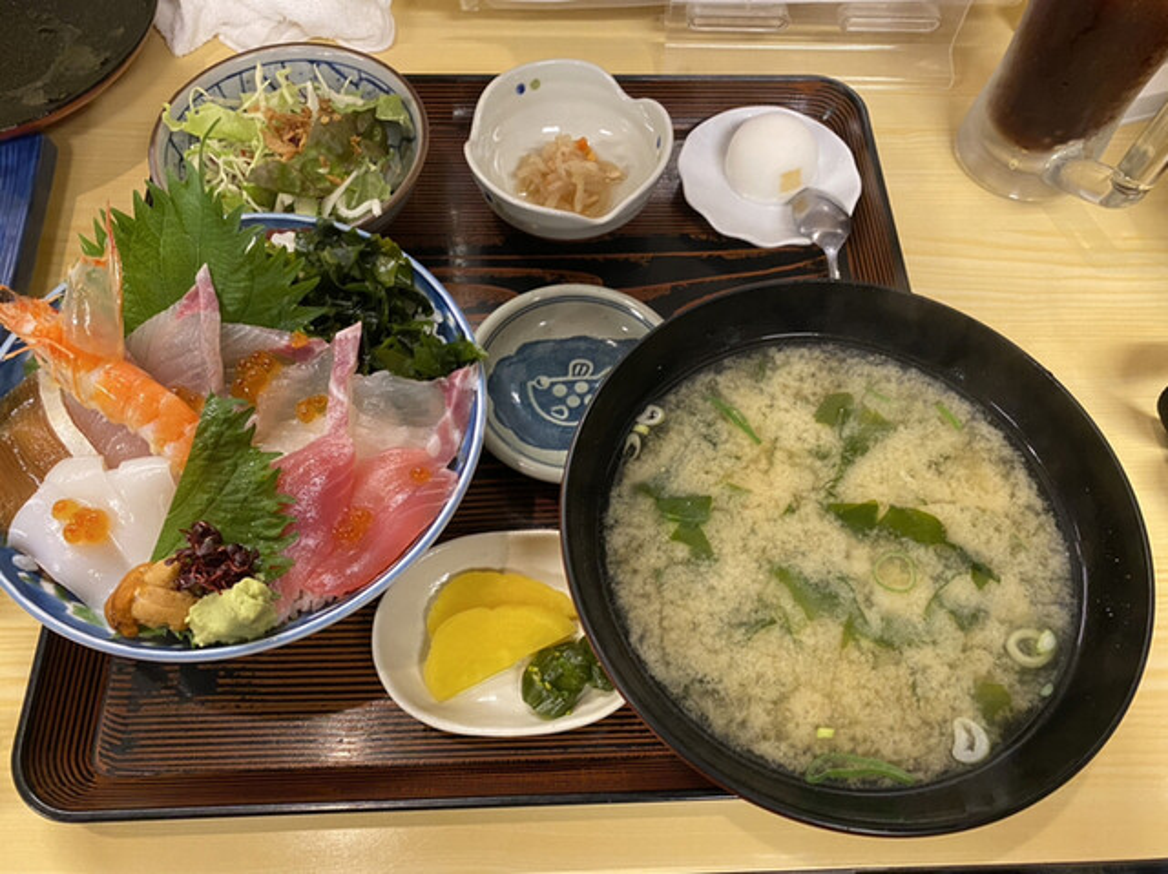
Between the black soup bowl at (1053, 468) and the salad bowl at (325, 145), the one that comes first in depth is the black soup bowl.
The estimated width of the blue and white ceramic bowl at (296, 72) is 12.9 centimetres.
The blue and white ceramic bowl at (296, 72) is at a depth of 59.5 centimetres.
Seen from the camera, the black lacquer tray lies at a depth of 46.8 centimetres.
The black soup bowl at (1053, 468) is roughly 21.9 centimetres across.
